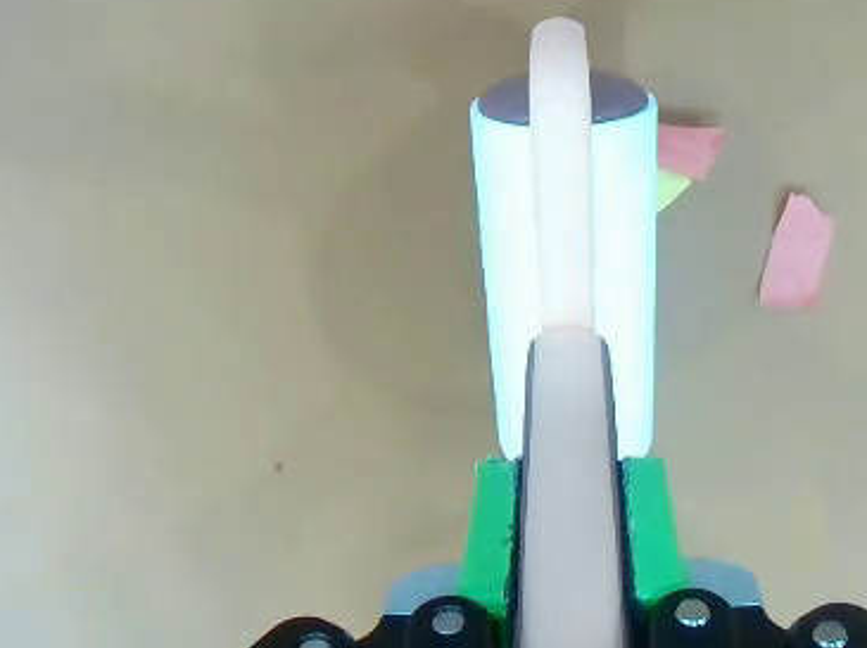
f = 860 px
Length of the pink paper scrap at column 799, row 252 in mm? 36
How far is the red scrap at column 687, row 148 to the roller at column 564, row 245 in mm? 94
Guess how far the roller at column 564, row 245 is from the lens. In mm, please. 164
